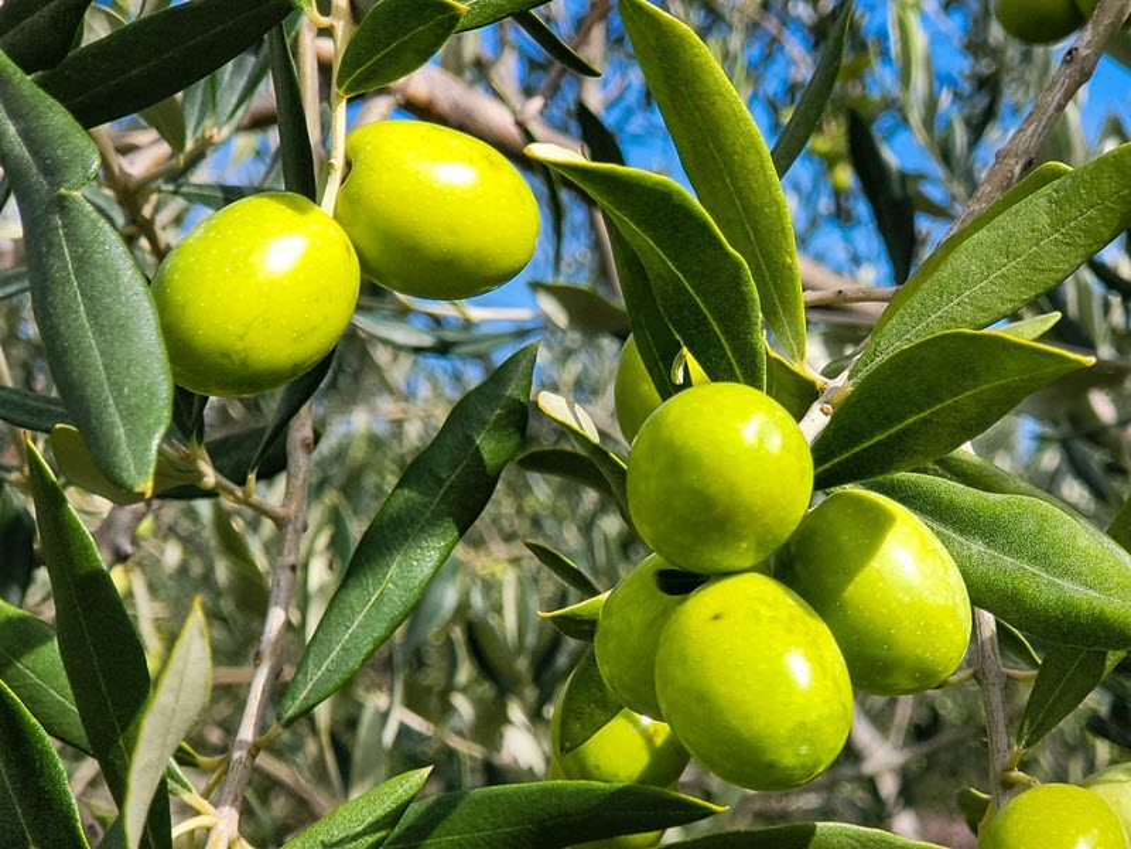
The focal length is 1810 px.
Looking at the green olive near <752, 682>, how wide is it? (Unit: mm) 21 millimeters.
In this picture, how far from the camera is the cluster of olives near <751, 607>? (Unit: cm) 17.3 centimeters.
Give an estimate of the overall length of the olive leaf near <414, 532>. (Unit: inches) 2.2 inches.
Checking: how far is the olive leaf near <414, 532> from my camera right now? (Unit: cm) 22.9 centimeters.
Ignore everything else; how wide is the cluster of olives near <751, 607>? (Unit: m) 0.033 meters.
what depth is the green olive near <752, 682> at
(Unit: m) 0.170 meters.
